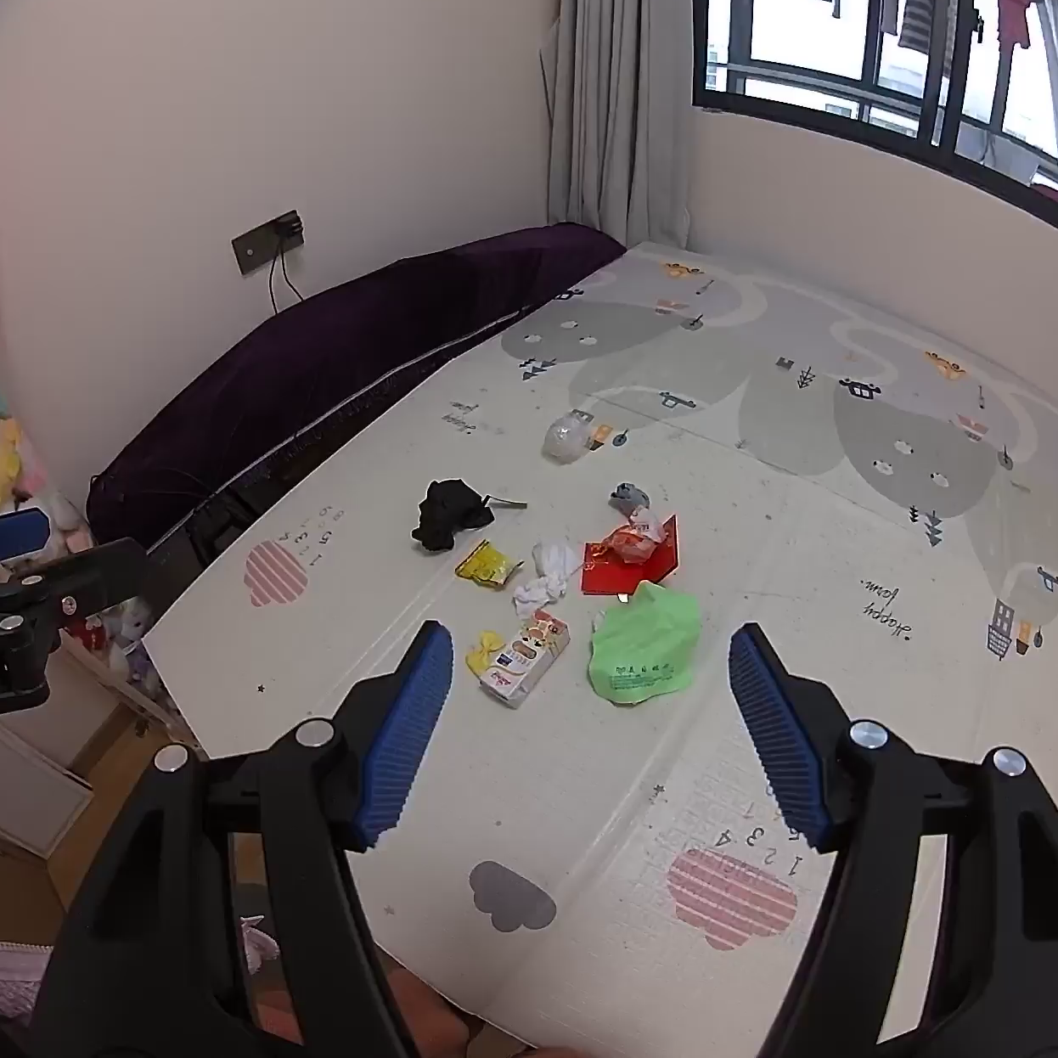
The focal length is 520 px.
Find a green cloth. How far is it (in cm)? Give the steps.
Location: (644, 642)
Edge pixels: (633, 703), (655, 584)
Size in the image = √((655 - 633)² + (703 - 584)²) = 121 px
Physical size ≈ 14.9 cm
Depth = focal length · physical size / size in the image = 520 · 14.9 / 121 = 64.0 cm
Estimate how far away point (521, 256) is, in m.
1.197
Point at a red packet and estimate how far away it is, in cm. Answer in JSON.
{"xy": [607, 572], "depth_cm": 72.1}
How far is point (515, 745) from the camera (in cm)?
56.1
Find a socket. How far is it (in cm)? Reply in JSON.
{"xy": [258, 247], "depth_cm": 86.0}
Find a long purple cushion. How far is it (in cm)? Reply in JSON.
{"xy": [329, 346], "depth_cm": 90.9}
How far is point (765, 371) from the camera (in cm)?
104.1
